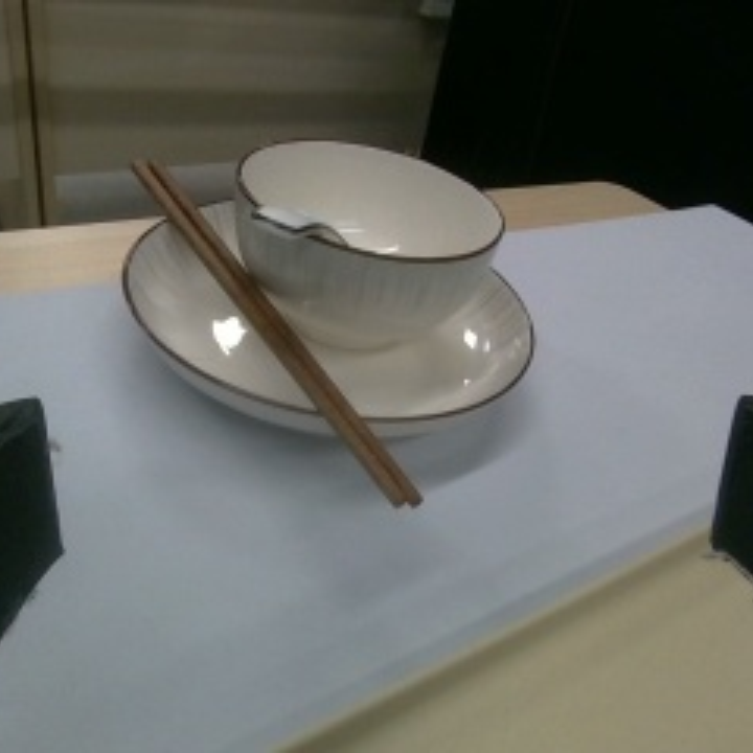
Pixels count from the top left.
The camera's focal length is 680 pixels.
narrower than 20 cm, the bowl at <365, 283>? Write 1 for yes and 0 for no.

1

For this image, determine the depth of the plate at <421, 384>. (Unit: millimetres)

297 mm

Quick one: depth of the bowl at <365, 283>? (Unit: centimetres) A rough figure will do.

25 cm

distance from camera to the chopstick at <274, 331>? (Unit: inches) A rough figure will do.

10 in

